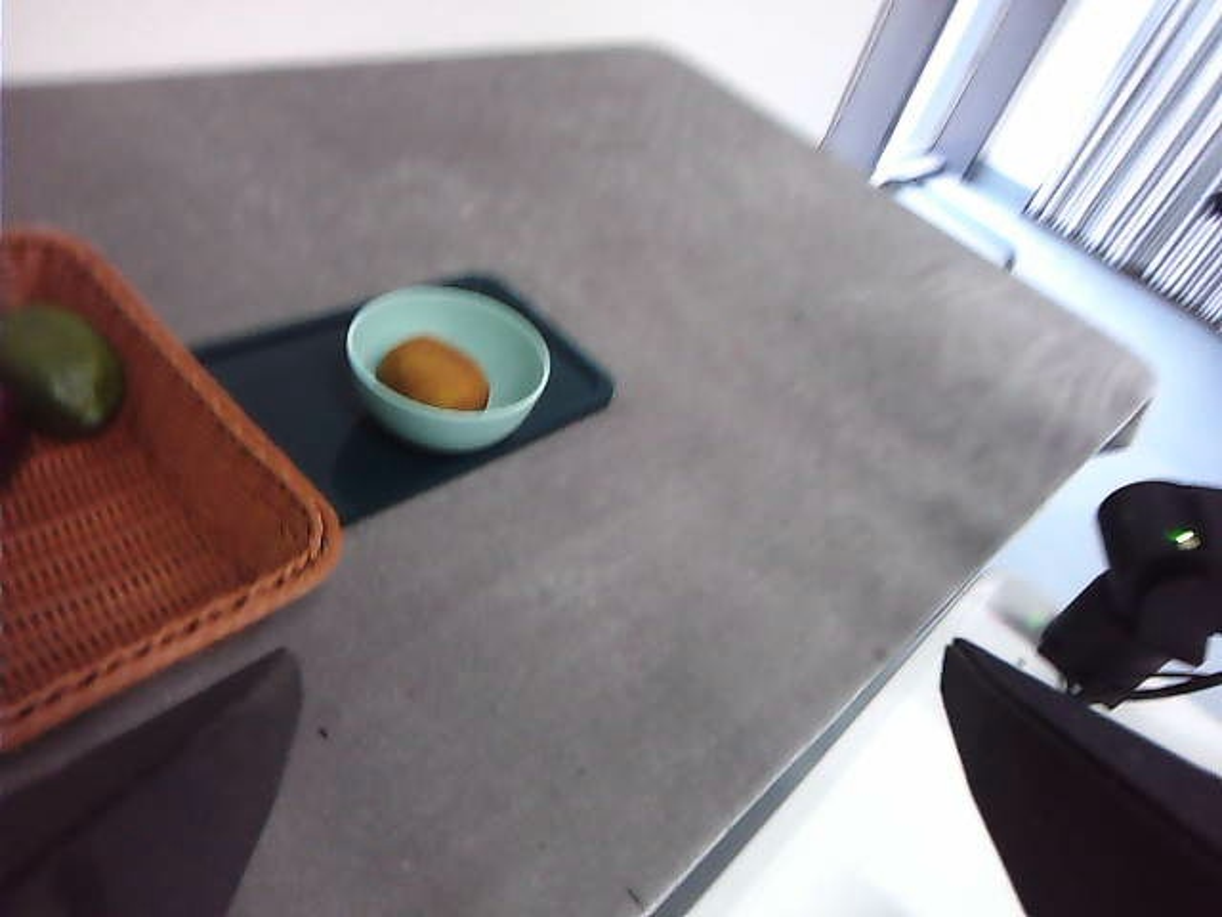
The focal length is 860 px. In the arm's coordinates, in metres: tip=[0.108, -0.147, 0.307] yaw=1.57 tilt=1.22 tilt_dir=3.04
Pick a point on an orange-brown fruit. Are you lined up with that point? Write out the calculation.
Orange-brown fruit: pixel (434, 373)
Where the gripper would land if it went straight down: below the picture
Gap right in the picture ≈ -0.059 m
Gap up in the picture ≈ 0.357 m
Picture right, in the arm's axes = (cos(yaw), sin(yaw)) = (cos(1.57), sin(1.57)) = (0.001, 1.000)
Picture up, in the arm's axes = (-sin(yaw), cos(yaw)) = (-1.000, 0.001)
Move = gap right × picture right + gap up × picture up = -0.059 × (0.001, 1.000) + 0.357 × (-1.000, 0.001) = (-0.357, -0.059) m
New position = tip + move = (0.108, -0.147) + (-0.357, -0.059) = (-0.249, -0.206) m
Length of the move = √((-0.357)² + (-0.059)²) = 0.362 m
Lined up (within 0.02 m)? 0.362 ≥ 0.02, so no
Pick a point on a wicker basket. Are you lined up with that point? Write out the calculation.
Wicker basket: pixel (134, 554)
Where the gripper would land if it went straight down: below the picture
Gap right in the picture ≈ -0.177 m
Gap up in the picture ≈ 0.217 m
Picture right, in the arm's axes = (cos(yaw), sin(yaw)) = (cos(1.57), sin(1.57)) = (0.001, 1.000)
Picture up, in the arm's axes = (-sin(yaw), cos(yaw)) = (-1.000, 0.001)
Move = gap right × picture right + gap up × picture up = -0.177 × (0.001, 1.000) + 0.217 × (-1.000, 0.001) = (-0.217, -0.177) m
New position = tip + move = (0.108, -0.147) + (-0.217, -0.177) = (-0.109, -0.324) m
Length of the move = √((-0.217)² + (-0.177)²) = 0.280 m
Lined up (within 0.02 m)? 0.280 ≥ 0.02, so no
